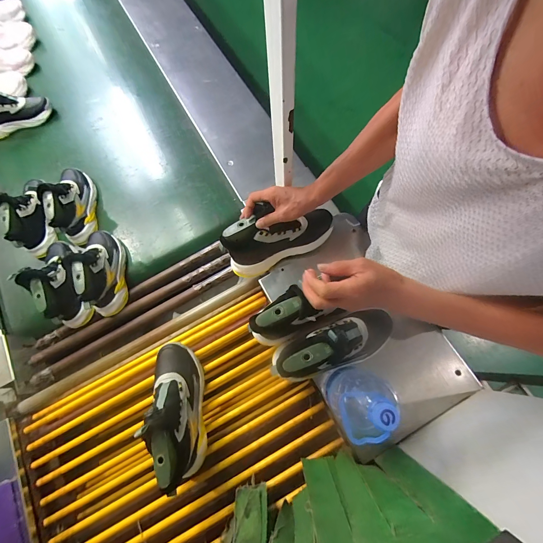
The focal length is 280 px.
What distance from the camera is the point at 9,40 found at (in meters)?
0.993

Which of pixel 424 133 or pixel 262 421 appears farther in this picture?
pixel 262 421

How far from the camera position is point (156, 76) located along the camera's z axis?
3.255ft

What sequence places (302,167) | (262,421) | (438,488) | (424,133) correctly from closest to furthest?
(424,133) → (438,488) → (262,421) → (302,167)

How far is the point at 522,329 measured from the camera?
0.345 m

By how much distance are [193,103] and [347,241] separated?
2.420 ft

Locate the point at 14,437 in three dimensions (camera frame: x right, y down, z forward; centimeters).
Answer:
(-57.6, 37.2, 61.8)

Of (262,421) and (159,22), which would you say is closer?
(262,421)

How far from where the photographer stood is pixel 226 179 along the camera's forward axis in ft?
2.895

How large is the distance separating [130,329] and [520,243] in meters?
0.795

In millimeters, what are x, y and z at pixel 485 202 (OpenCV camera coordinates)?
(213, -69, 276)

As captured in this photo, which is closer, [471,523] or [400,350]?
[471,523]

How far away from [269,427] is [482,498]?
1.308 feet

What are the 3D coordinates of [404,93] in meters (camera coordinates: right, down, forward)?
(0.161, -0.216, 0.335)

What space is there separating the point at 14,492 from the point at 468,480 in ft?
2.686

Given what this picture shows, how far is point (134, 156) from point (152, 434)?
2.777ft

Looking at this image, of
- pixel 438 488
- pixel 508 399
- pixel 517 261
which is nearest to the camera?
pixel 517 261

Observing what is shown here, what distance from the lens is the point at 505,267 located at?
290mm

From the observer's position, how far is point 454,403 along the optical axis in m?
0.569

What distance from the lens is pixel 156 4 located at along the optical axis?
1.080 metres

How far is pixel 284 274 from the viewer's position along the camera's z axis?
675 mm

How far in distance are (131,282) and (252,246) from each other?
0.432m

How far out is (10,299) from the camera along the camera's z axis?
78.7 cm
